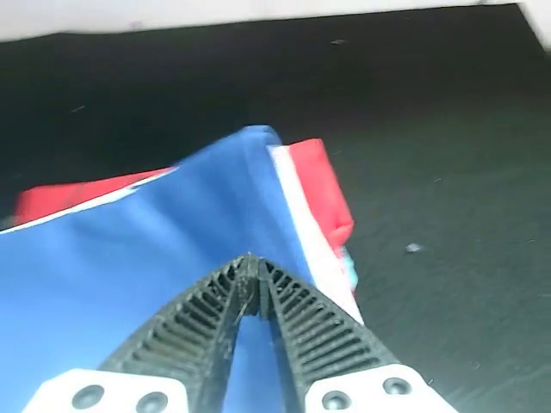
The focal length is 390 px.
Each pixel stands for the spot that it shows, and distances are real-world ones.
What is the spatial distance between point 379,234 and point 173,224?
141 mm

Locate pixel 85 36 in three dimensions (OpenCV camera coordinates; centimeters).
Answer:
(-13.5, -11.9, 28.6)

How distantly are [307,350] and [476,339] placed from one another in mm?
210

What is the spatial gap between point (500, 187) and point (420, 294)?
105 mm

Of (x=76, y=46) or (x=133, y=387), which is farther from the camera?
(x=76, y=46)

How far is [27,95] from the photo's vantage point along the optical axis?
0.873 feet

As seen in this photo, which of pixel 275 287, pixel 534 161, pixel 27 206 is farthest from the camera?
pixel 534 161

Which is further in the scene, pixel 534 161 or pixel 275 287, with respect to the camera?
pixel 534 161

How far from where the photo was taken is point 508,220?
0.279 m

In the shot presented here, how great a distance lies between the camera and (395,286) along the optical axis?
254mm

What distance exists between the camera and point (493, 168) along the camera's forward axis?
0.290m

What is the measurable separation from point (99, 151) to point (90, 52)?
0.079 meters

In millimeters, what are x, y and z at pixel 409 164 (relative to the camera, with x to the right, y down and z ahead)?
(100, -25, 284)

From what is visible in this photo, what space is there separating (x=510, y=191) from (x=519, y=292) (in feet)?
0.239

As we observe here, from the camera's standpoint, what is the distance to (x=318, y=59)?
0.303 m

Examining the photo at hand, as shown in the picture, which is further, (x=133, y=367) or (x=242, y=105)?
(x=242, y=105)

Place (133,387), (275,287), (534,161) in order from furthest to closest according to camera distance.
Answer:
(534,161) > (275,287) > (133,387)

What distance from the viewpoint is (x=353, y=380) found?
7.6 cm

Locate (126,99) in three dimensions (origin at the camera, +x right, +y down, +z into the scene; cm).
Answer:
(-10.0, -7.0, 27.4)

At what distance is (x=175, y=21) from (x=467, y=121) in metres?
0.236

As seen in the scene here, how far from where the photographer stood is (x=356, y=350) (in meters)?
0.087

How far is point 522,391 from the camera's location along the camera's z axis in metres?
0.242

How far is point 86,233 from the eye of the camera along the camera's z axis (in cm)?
19.0
